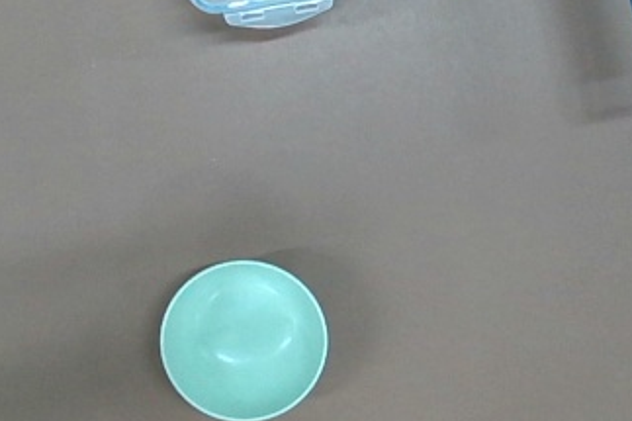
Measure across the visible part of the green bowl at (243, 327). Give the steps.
Real span ~ 13.8 cm
Edges: (161, 341), (327, 341)
Span in pixels = 327 - 161 = 166 px
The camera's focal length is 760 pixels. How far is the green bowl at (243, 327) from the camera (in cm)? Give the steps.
Depth = focal length * real span / span in pixels = 760 * 13.8 / 166 = 63.2 cm
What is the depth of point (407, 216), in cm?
64.9
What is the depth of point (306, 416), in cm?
66.8
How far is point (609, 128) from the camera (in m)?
0.65
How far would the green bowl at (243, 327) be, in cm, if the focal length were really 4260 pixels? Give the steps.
Depth = focal length * real span / span in pixels = 4260 * 13.8 / 166 = 354.1 cm
